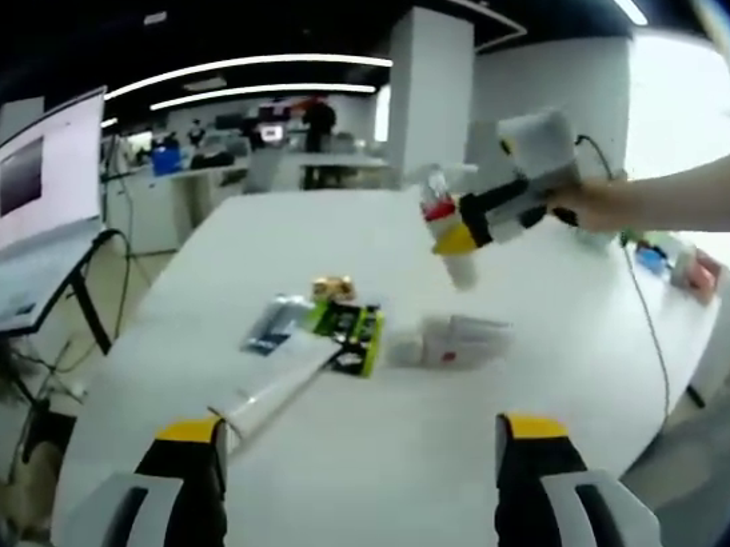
The point at (409, 530) appears at a camera distance of 5.6 inches.
A straight line from the point at (250, 510) to the point at (287, 110) would be 215.1 inches long.
A string stretched from the point at (354, 326) to the point at (278, 142) would measure 203.9 inches.
The distance separating the point at (168, 338) and the point at (409, 530) is roughly 14.0 inches.
The camera sees the point at (278, 142) at a depth of 182.2 inches.
Comparing how far the point at (263, 394) and the point at (354, 326) are from the camera, the farther is the point at (354, 326).
Between the point at (250, 510) and the point at (168, 338), the one more in the foreground is the point at (250, 510).
